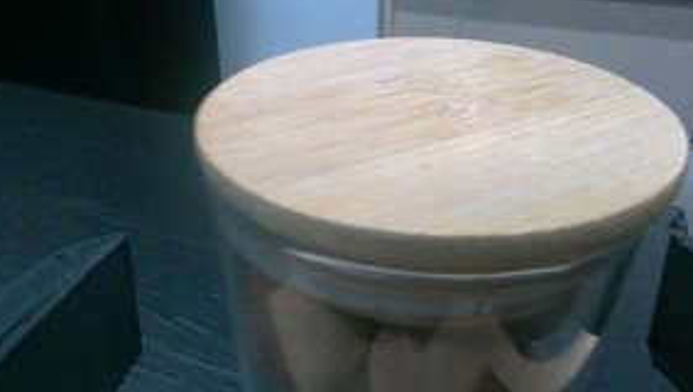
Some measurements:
* **nearer to lens (the point at (64, 170) / the point at (689, 57)):** point at (64, 170)
* **the point at (177, 74) distance to camera (centimetres):** 166.5
* **the point at (15, 8) distance from the point at (128, 133) (centimetres):** 131.8
* **the point at (67, 204) distance from the point at (64, 170) (centimetres):** 3.3
